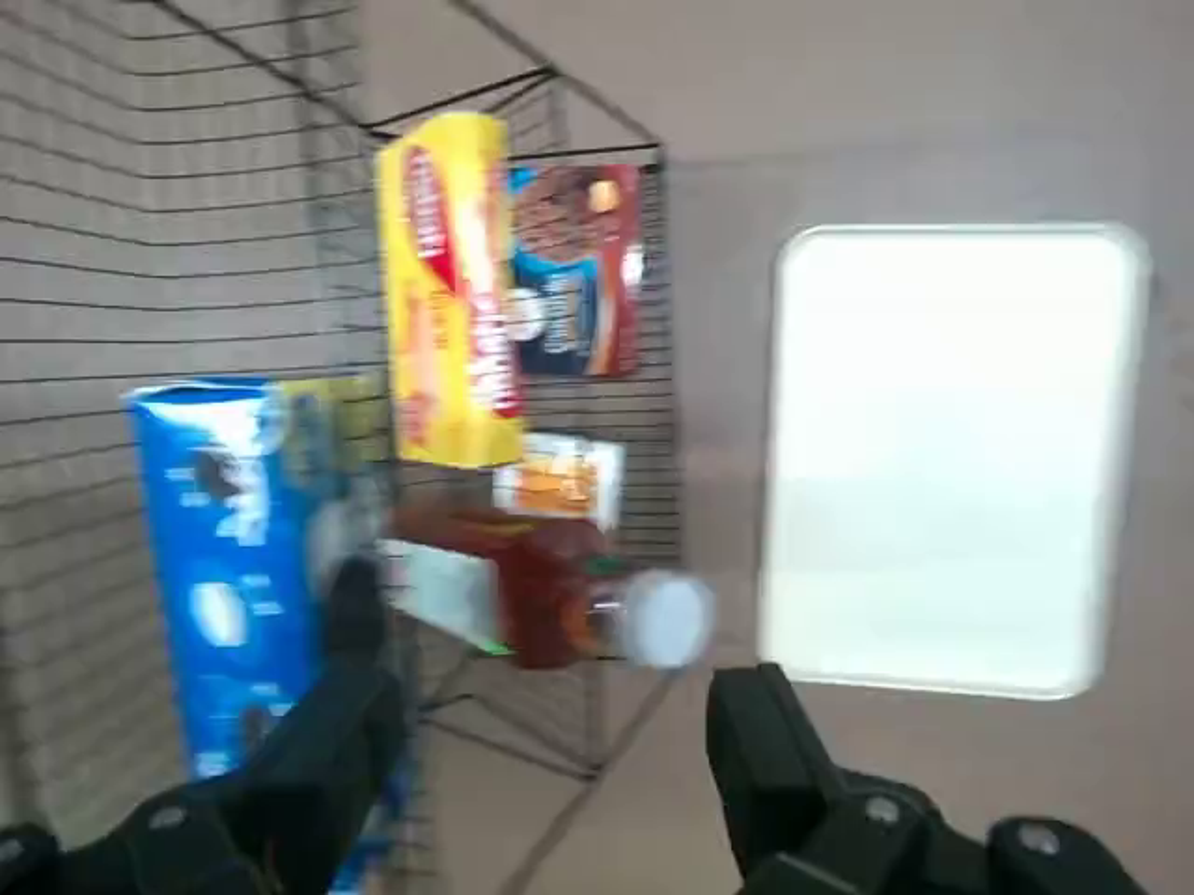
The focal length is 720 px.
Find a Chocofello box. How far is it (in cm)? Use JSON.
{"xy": [579, 241], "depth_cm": 54.7}
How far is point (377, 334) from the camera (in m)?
0.65
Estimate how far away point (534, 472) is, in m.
0.59
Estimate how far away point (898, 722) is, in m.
0.62
